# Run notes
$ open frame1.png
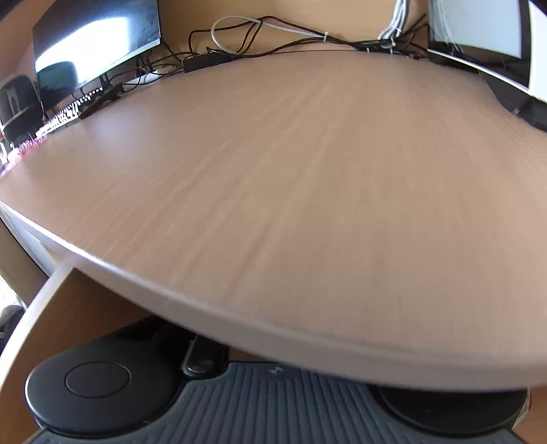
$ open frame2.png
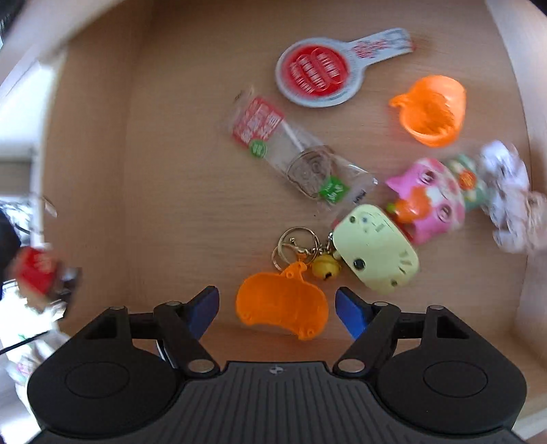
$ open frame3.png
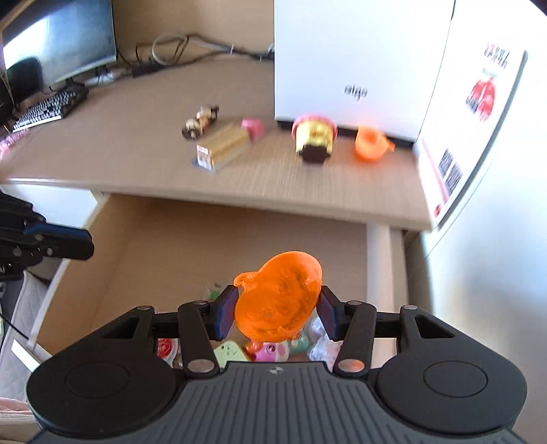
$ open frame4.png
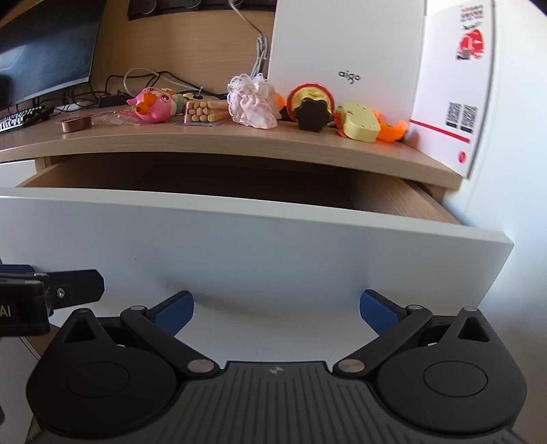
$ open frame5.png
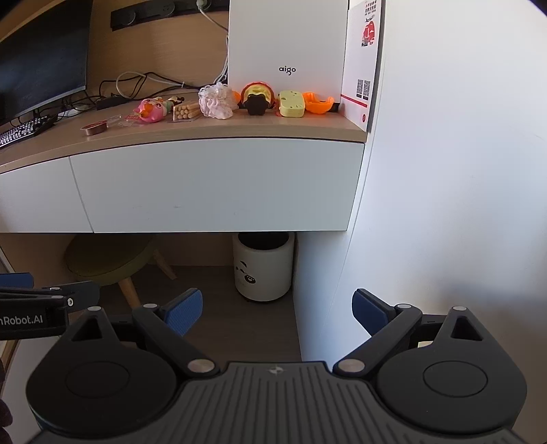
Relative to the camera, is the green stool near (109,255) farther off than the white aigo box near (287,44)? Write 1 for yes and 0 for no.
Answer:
1
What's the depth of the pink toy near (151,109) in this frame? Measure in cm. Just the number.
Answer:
33.8
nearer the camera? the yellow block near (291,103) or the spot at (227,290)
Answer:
yellow block near (291,103)
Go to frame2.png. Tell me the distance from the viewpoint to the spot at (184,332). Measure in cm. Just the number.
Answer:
7.2
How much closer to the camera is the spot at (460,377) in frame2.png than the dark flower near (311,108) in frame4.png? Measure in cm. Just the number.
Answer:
19.4
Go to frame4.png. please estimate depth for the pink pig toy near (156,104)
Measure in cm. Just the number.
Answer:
22.1
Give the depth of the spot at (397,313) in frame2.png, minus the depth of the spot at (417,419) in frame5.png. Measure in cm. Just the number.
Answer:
4.8
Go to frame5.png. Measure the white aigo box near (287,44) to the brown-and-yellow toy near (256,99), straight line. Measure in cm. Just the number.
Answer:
13.9
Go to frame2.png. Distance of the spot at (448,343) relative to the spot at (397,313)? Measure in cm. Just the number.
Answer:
2.6
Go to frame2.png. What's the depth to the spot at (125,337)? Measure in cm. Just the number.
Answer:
6.4
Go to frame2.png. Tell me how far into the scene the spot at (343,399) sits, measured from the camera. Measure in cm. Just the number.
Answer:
4.5
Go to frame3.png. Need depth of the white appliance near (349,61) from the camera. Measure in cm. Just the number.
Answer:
22.2
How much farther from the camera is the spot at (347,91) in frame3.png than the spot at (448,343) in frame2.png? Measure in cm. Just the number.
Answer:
19.2
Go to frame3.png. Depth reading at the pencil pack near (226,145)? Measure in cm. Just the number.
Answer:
25.8
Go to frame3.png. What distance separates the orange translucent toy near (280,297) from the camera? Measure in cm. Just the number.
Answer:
11.8
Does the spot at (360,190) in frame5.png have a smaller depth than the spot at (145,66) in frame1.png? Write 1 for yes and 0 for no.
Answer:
1
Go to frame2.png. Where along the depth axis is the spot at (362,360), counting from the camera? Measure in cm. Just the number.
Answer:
5.8
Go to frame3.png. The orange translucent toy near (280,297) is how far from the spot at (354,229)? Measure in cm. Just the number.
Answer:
25.3
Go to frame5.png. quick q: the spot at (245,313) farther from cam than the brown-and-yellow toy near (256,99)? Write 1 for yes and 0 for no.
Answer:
1
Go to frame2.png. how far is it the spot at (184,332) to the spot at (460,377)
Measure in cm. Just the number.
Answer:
8.0
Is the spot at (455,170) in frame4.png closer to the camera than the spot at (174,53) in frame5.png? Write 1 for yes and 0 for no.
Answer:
1
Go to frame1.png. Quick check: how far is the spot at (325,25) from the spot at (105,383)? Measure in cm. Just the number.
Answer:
65.5
